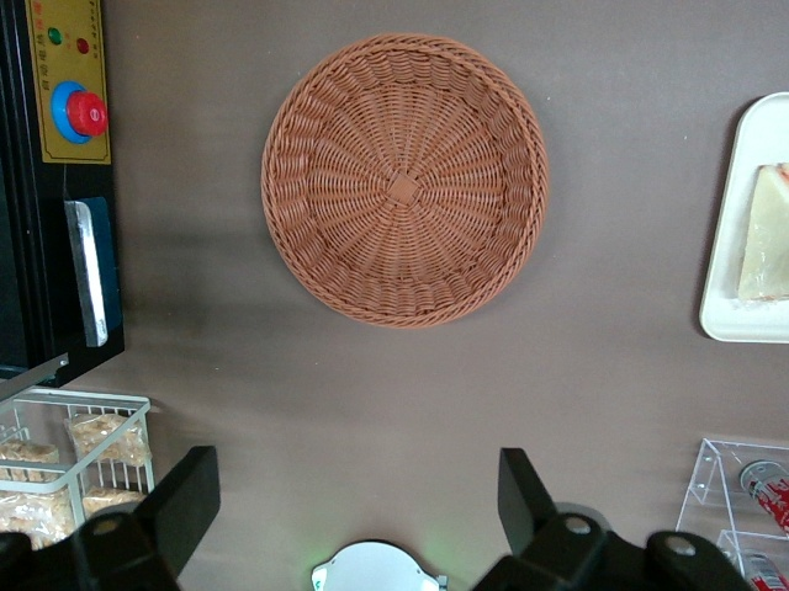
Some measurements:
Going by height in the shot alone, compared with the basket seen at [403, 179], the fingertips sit lower.
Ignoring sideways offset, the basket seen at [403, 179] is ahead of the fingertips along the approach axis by 38.5 centimetres.
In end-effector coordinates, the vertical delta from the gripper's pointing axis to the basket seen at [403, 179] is 12.5 centimetres up.
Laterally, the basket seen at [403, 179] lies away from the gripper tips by 2.1 centimetres to the right.
